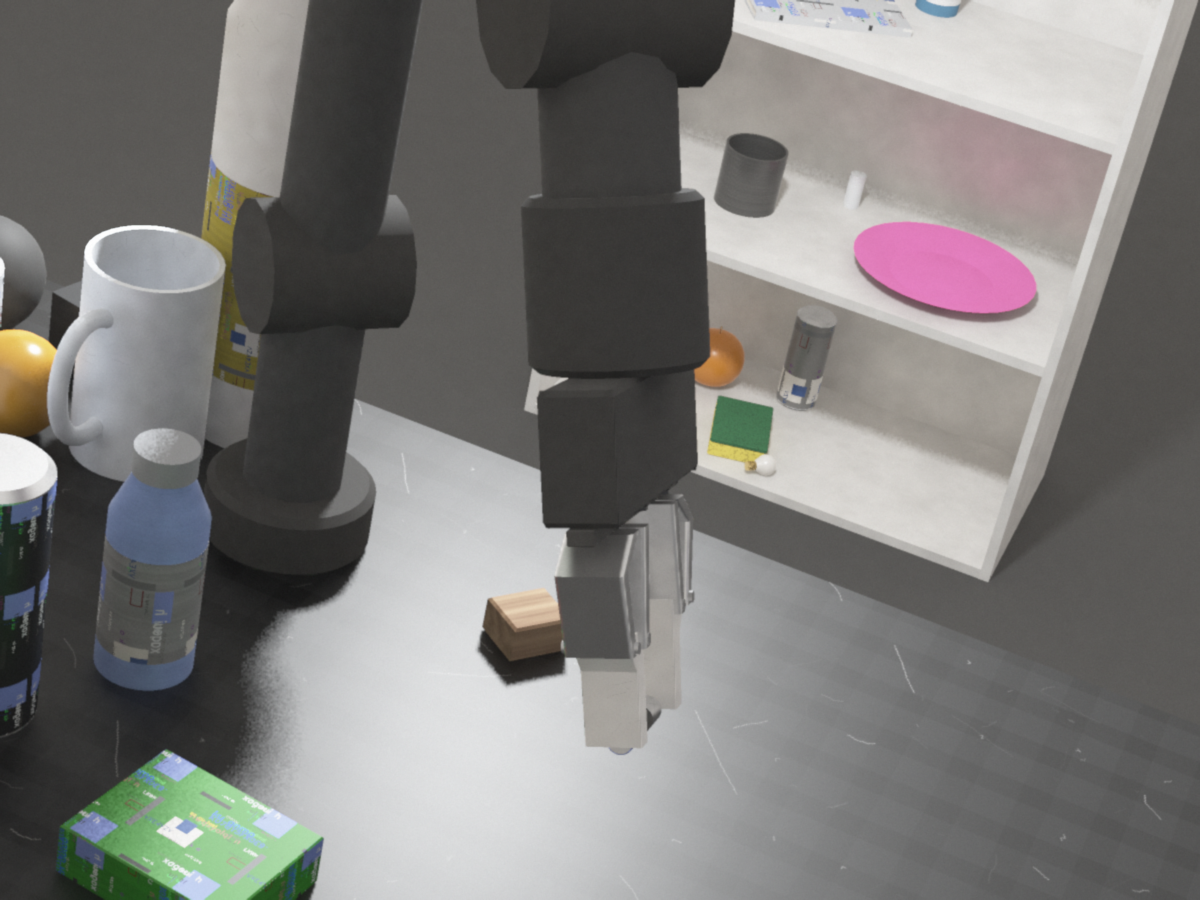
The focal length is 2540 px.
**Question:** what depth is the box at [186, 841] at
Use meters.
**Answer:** 1.061 m

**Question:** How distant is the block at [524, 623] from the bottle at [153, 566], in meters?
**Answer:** 0.196 m

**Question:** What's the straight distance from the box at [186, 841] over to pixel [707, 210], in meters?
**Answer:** 2.145 m

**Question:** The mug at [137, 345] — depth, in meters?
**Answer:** 1.282 m

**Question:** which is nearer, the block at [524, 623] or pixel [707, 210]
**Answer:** the block at [524, 623]

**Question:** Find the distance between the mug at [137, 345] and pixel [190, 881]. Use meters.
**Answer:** 0.340 m

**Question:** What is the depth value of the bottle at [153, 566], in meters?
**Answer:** 1.145 m

